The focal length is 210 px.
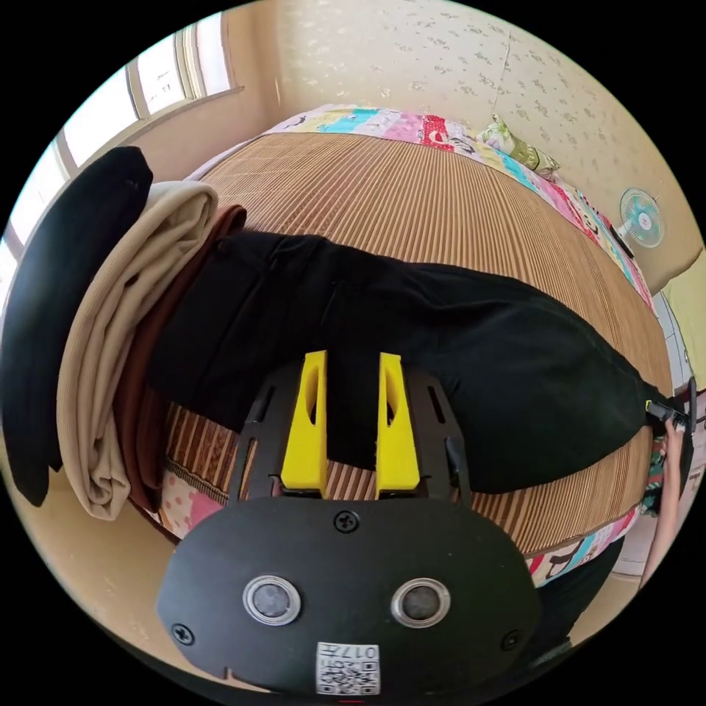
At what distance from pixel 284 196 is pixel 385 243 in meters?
0.22

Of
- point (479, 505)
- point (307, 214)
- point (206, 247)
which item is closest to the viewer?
point (479, 505)

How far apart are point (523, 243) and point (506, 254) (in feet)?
0.30

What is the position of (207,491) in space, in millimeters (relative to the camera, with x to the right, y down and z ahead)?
(-149, 134, 155)

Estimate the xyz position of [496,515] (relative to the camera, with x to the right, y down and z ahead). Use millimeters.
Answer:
(146, 160, 149)

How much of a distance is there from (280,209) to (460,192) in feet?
1.20

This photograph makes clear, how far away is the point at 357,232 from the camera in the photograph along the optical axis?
26.5cm

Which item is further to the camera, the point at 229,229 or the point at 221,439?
the point at 229,229

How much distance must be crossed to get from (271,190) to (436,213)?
315 mm

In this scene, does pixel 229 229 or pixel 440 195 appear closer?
pixel 229 229

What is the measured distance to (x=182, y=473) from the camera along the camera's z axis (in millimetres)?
157

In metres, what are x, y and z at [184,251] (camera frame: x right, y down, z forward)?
(-0.198, -0.125, 0.173)

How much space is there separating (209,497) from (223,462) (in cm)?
4.6

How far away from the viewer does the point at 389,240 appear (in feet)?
0.87

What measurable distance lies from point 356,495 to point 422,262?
0.28 metres

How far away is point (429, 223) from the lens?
278 millimetres

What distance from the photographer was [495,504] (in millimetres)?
153

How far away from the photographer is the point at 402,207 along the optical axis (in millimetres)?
292

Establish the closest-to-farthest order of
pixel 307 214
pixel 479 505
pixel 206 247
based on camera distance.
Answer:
pixel 479 505, pixel 206 247, pixel 307 214

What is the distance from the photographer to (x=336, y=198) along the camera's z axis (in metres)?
0.29

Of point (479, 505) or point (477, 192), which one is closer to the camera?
point (479, 505)

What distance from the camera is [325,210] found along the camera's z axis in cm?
28.1

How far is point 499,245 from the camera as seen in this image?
0.28 metres
